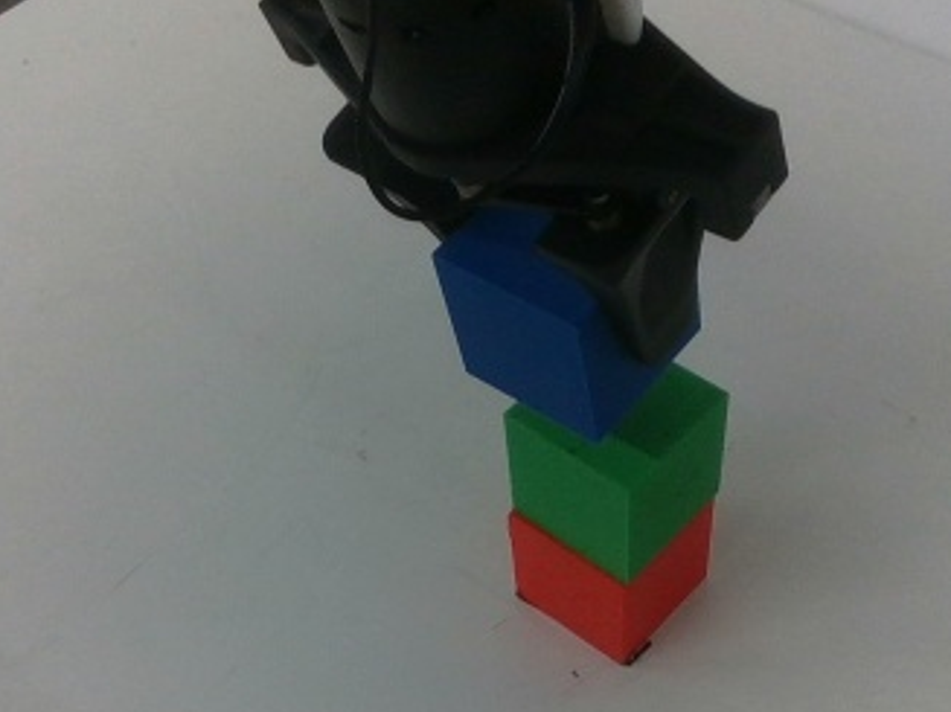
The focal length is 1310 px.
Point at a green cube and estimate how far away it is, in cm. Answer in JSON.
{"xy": [620, 475], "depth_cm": 38.5}
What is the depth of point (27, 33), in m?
0.723
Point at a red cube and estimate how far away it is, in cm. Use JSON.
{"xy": [606, 588], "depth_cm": 43.2}
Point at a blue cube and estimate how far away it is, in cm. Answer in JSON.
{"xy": [548, 318], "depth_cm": 32.9}
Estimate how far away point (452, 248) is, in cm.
34.3
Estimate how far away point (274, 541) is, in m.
0.512
